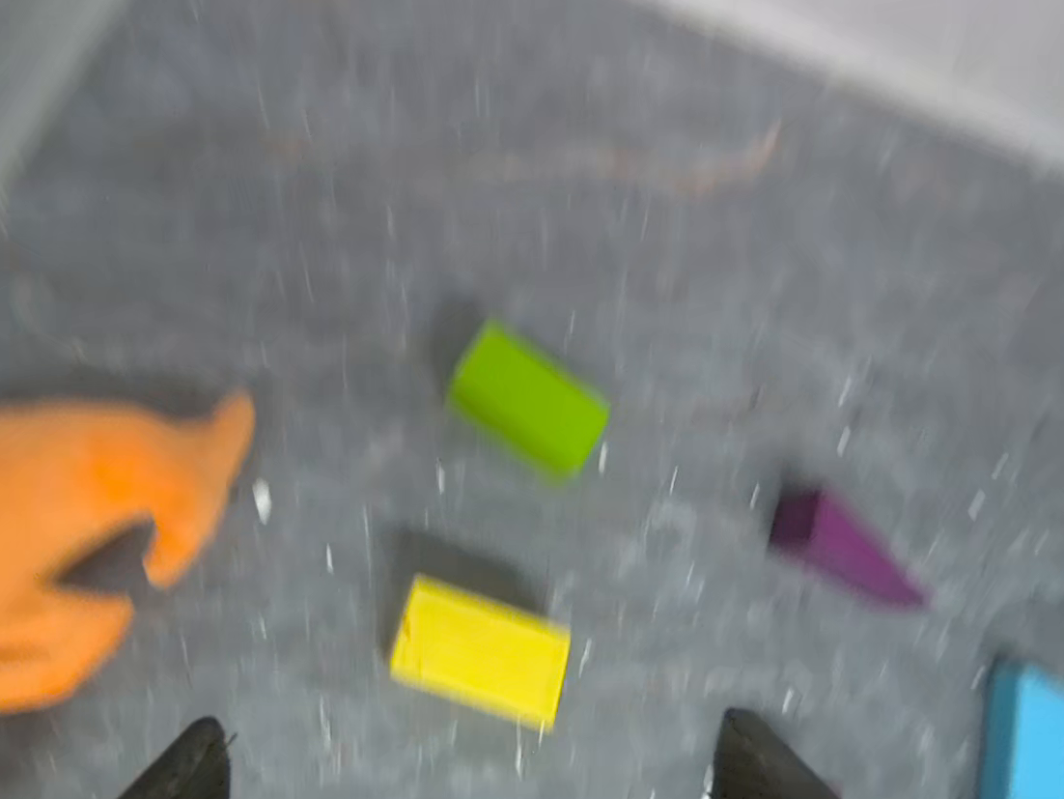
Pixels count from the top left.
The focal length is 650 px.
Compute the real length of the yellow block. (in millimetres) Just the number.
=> 59
